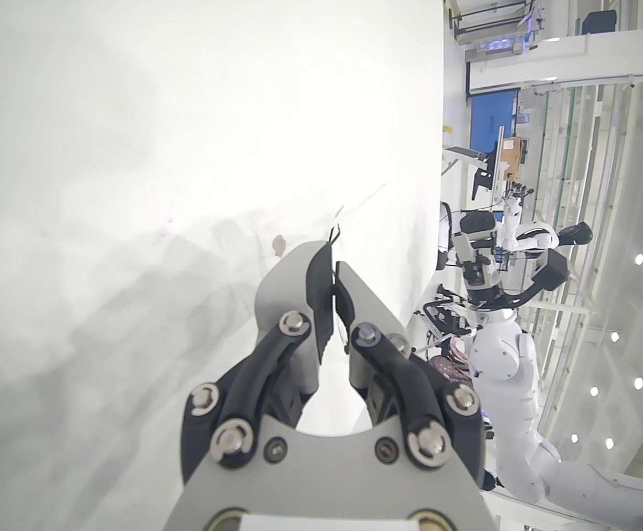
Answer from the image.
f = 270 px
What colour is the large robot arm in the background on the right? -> Mostly white
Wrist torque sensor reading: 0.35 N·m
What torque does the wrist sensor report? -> The wrist sensor reports a torque of 0.35 N·m.
Which of these two is further from the camera: the spot at (194, 109), point (57, 347)? -> The spot at (194, 109)
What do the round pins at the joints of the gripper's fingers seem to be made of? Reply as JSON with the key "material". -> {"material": "metal"}
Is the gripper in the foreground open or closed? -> Nearly closed
